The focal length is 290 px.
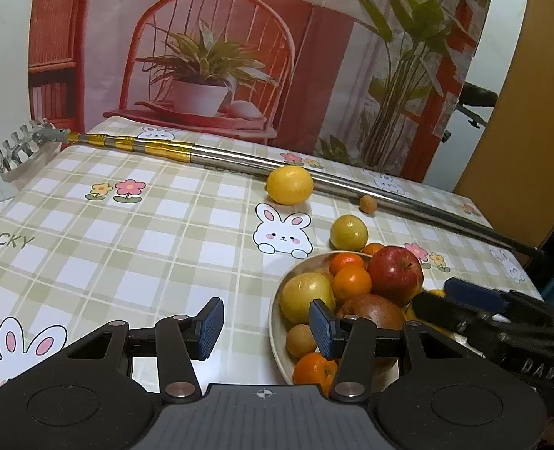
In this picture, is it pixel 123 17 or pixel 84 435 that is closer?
pixel 84 435

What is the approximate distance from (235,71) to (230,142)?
0.236m

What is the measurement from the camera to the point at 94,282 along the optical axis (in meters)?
0.215

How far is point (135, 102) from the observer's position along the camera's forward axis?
2.054 feet

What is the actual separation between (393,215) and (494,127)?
1.510ft

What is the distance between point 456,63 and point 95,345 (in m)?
0.936

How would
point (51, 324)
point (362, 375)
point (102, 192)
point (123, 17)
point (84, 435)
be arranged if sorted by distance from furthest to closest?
1. point (123, 17)
2. point (102, 192)
3. point (51, 324)
4. point (362, 375)
5. point (84, 435)

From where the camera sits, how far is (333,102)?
2.256ft

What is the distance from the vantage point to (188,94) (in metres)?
0.635

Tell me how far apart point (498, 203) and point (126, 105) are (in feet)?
3.289

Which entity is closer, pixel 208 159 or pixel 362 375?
pixel 362 375

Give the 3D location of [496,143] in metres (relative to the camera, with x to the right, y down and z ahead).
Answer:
(0.575, -0.218, 0.560)

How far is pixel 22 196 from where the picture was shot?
265mm

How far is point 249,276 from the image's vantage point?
27.2 cm

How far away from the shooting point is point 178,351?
73 millimetres

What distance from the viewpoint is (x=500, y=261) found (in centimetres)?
43.3

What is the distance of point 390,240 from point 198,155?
0.307 meters

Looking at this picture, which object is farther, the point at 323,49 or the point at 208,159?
the point at 323,49

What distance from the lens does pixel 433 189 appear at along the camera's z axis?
628 mm

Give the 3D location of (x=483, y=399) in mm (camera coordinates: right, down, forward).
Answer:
(49, 39, 44)

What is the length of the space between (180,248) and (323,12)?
62.0 centimetres

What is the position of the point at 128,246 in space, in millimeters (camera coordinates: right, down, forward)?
(-149, 21, 259)

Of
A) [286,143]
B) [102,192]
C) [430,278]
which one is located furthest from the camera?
[286,143]
